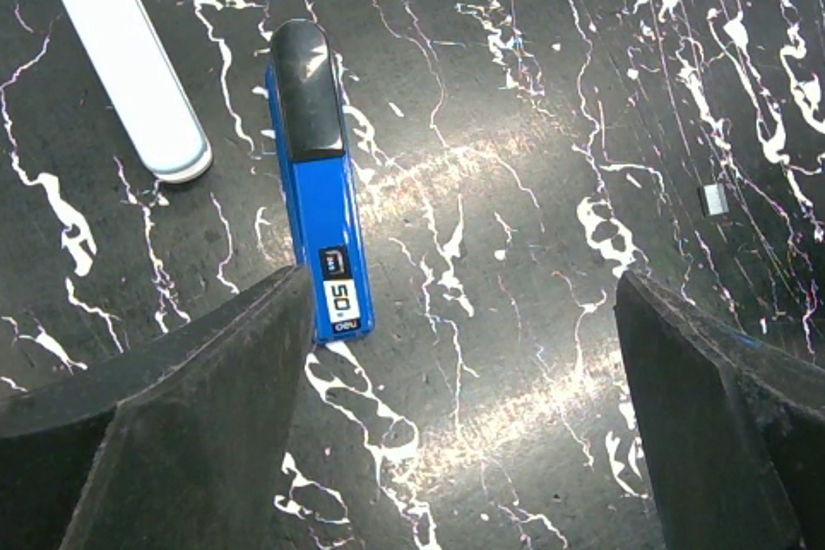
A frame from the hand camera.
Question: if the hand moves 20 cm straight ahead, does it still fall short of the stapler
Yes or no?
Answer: no

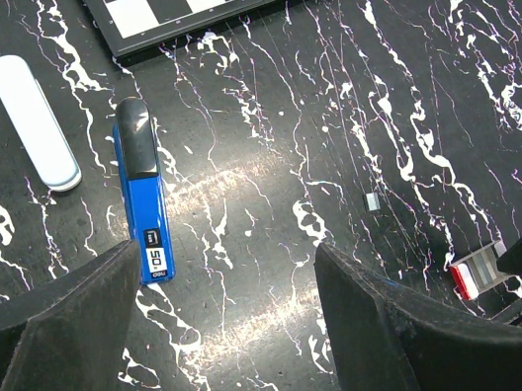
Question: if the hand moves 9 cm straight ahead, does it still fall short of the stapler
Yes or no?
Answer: yes

